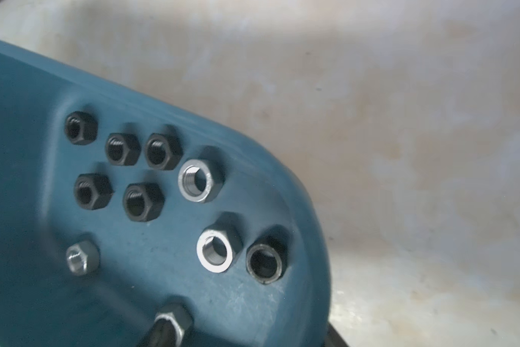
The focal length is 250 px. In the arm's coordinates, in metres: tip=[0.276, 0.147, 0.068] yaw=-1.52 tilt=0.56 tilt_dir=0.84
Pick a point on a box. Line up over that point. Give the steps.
Box: pixel (0, 172)
Going straight down, the gripper lands at: (268, 286)
Error right in the image ≈ -0.178 m
Error up in the image ≈ 0.046 m
Image right, in the arm's axes = (cos(yaw), sin(yaw)) = (cos(-1.52), sin(-1.52)) = (0.051, -0.999)
Image up, in the arm's axes = (-sin(yaw), cos(yaw)) = (0.999, 0.051)
Move = error right × image right + error up × image up = -0.178 × (0.051, -0.999) + 0.046 × (0.999, 0.051) = (0.037, 0.180) m
New position = tip + move = (0.276, 0.147) + (0.037, 0.180) = (0.313, 0.327) m
Length of the move = √(0.037² + 0.180²) = 0.184 m
Already lined up (within 0.02 m)? 0.184 ≥ 0.02, so no
